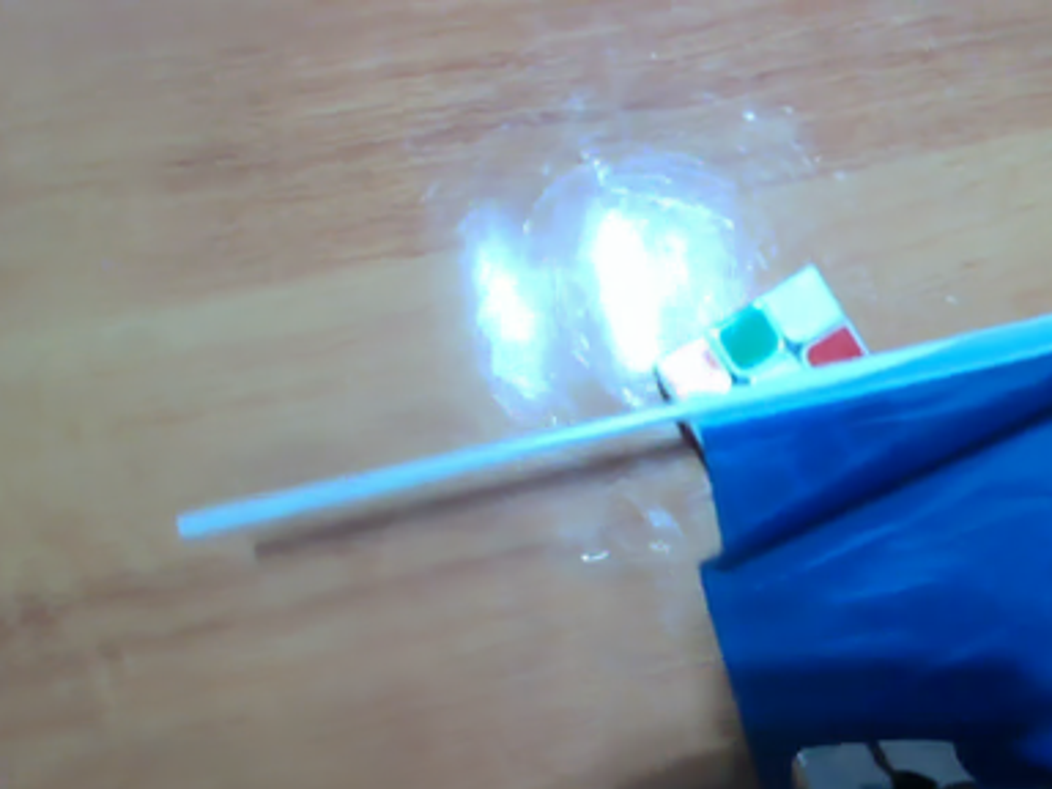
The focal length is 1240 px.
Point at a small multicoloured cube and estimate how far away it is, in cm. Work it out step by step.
Pixel: (787, 332)
Opposite edges: (696, 396), (838, 309)
Size in pixels = √((838 − 696)² + (396 − 309)²) = 167 px
Physical size ≈ 4.8 cm
Distance = focal length × physical size / size in pixels = 1240 × 4.8 / 167 = 35.6 cm
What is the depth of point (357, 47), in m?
0.41
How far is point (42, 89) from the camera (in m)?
0.41
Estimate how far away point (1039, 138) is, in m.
0.41
